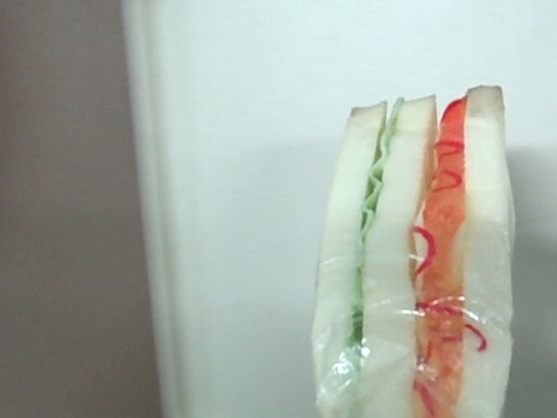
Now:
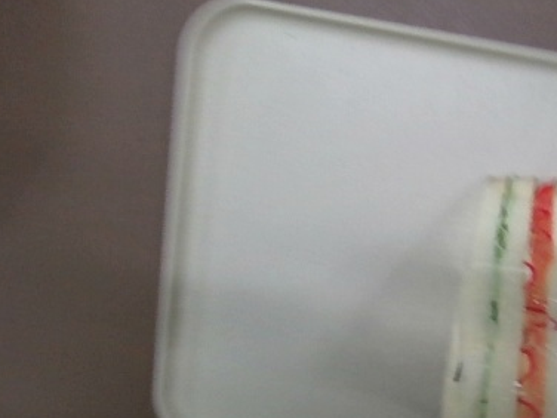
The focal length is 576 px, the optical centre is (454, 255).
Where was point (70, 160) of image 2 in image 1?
[29, 163]
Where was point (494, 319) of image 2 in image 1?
moved
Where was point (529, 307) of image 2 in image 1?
moved
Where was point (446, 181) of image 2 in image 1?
hidden
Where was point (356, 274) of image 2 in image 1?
hidden
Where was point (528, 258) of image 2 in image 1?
moved
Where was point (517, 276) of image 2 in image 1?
moved
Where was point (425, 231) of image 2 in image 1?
hidden
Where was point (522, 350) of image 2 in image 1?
moved
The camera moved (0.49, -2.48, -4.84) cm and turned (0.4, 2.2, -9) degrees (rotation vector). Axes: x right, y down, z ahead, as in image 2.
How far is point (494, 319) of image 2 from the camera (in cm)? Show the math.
Match in image 1: it moved, so can't triangulate
Estimated depth: about 28.0 cm
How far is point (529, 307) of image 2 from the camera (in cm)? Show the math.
Match in image 1: it moved, so can't triangulate
Estimated depth: about 27.9 cm
